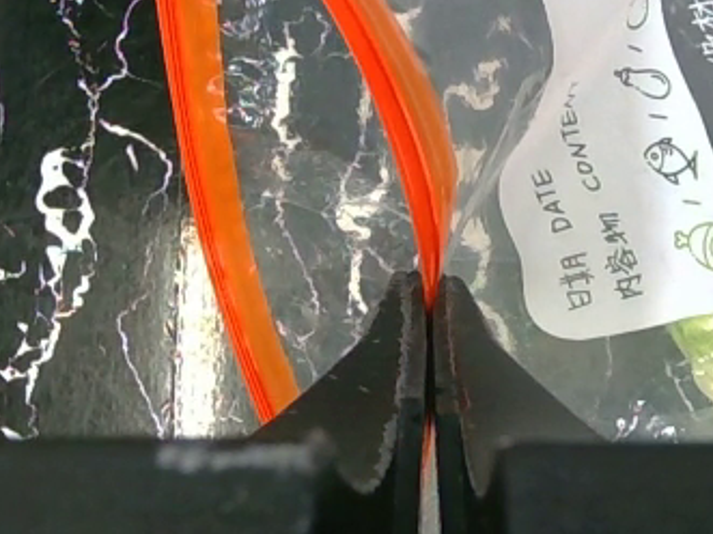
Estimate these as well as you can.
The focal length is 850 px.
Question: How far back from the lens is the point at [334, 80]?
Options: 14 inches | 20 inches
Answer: 14 inches

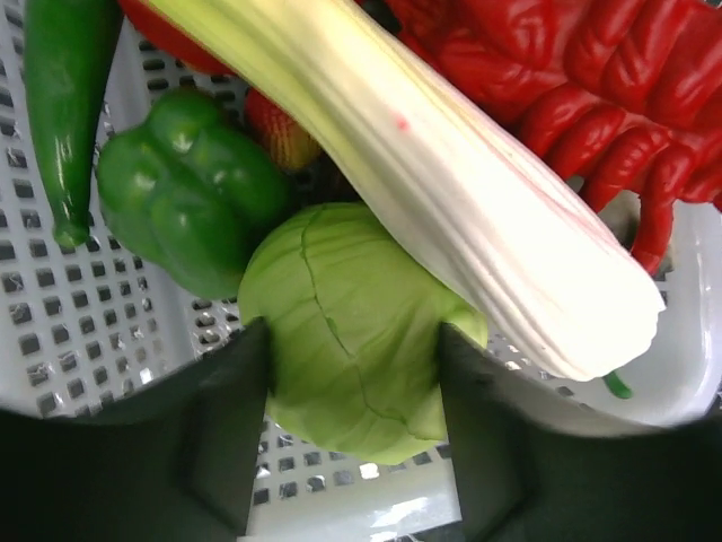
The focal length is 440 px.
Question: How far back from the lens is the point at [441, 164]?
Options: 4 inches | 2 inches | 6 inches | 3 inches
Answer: 4 inches

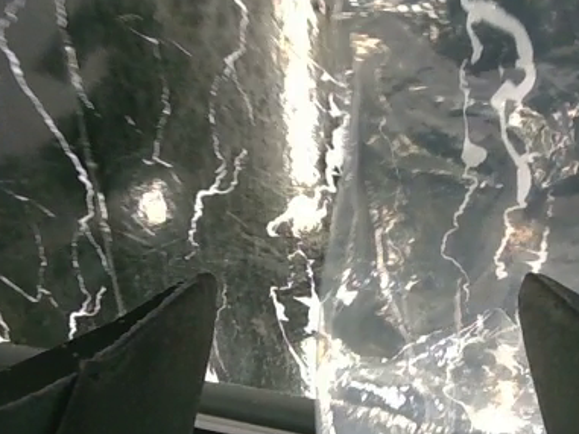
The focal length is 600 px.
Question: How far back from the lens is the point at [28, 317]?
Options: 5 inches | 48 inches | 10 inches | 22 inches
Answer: 10 inches

